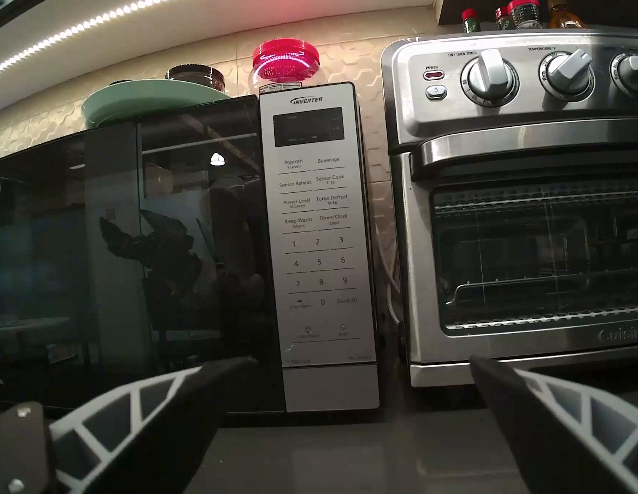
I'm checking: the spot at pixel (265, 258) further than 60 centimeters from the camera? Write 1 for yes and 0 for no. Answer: 0
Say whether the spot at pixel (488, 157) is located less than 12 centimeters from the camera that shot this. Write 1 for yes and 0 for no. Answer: 0
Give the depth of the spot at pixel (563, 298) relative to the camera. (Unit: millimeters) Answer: It's roughly 275 millimeters from the lens.
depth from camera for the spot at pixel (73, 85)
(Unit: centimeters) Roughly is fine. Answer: It's roughly 84 centimeters from the lens.
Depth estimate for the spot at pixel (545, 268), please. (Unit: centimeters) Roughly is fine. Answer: Looks like 28 centimeters.
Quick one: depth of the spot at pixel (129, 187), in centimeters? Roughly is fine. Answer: Estimated at 34 centimeters.
